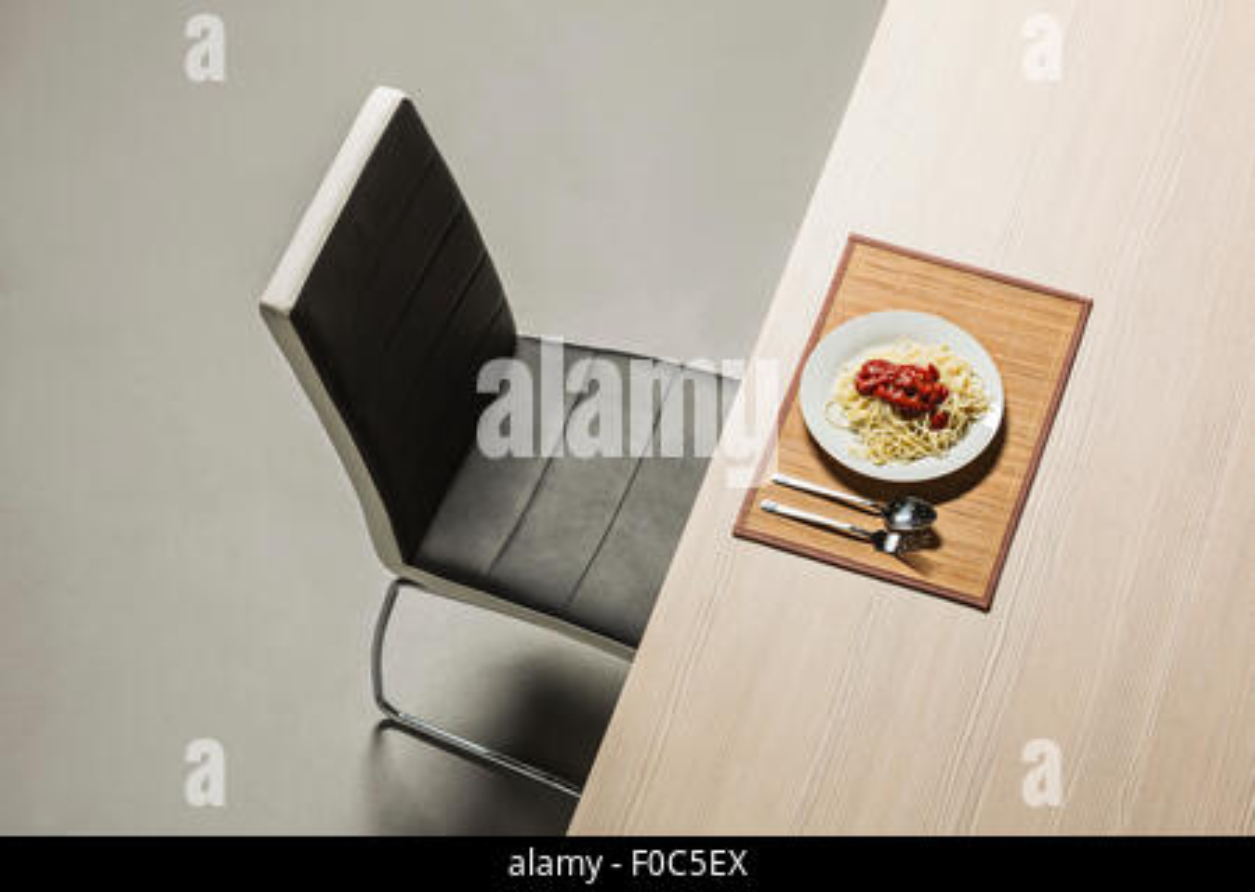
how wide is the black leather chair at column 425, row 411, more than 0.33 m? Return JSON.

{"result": true}

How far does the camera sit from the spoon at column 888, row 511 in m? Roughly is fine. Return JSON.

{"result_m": 2.3}

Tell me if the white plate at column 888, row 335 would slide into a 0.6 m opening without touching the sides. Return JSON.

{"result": true}

